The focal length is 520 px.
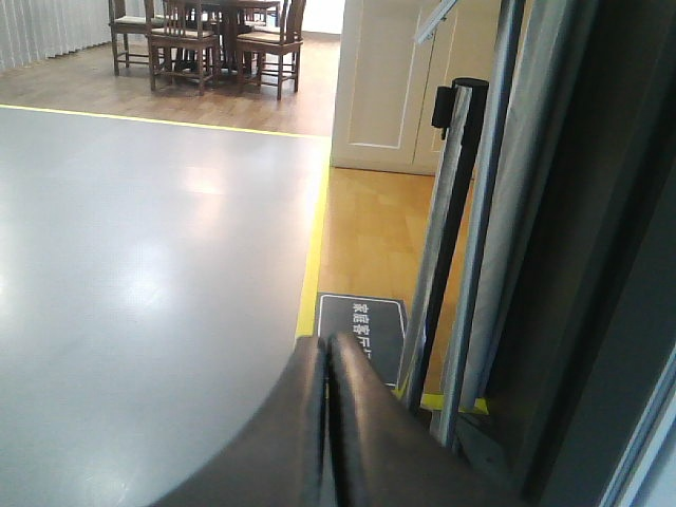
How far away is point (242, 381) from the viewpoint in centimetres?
145.1

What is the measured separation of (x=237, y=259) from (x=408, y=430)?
2.009m

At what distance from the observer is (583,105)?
938 millimetres

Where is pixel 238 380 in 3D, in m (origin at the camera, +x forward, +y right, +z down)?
(1.456, -0.243, 0.423)

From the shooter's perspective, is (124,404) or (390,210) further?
(390,210)

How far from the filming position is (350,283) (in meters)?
1.885

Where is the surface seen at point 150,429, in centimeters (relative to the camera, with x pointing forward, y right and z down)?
(126.4, -42.1, 48.3)

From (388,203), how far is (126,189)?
4.298 ft

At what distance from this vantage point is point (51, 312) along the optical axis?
5.057ft

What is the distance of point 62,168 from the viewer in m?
2.838

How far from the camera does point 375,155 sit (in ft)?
9.986

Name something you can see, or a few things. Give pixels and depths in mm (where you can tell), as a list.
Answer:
- black post (449, 211)
- floor sign (360, 326): 1503 mm

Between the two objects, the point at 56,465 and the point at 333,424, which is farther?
the point at 56,465

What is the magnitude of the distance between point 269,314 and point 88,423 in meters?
0.644

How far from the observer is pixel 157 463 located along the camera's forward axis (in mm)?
1113

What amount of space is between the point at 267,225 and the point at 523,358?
1.452m

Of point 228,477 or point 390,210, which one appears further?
point 390,210

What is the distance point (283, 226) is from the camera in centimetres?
235.6
